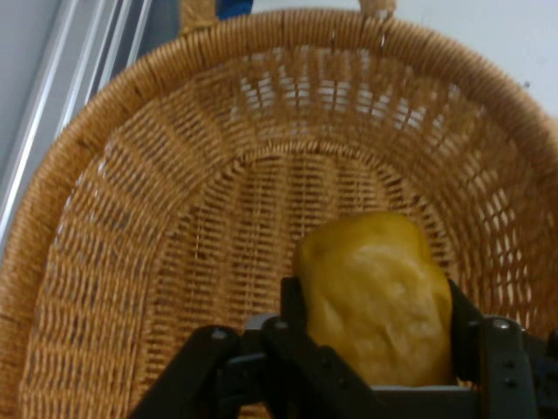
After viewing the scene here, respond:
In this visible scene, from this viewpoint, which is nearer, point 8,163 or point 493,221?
point 493,221

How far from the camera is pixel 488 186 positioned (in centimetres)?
26.3

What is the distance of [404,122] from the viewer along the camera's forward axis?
287 millimetres

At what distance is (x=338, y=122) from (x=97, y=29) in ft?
0.896

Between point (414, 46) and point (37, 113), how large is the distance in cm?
32.3

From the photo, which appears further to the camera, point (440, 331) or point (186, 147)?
point (186, 147)

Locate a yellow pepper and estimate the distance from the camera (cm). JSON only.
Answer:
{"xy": [379, 298], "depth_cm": 14.7}

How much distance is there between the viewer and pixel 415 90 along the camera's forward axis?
27.2 cm

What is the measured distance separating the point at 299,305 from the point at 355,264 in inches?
0.81

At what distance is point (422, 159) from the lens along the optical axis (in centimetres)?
29.0

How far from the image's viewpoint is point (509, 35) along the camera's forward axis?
1.107ft

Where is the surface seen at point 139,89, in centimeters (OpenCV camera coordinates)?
(-7.4, -6.4, 28.2)

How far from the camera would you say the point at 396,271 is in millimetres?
151

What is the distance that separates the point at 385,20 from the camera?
256 mm

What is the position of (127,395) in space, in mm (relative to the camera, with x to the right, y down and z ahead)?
(-82, 101, 286)

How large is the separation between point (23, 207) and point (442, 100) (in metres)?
0.215

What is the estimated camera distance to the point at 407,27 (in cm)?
25.3

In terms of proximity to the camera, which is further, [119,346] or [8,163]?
[8,163]
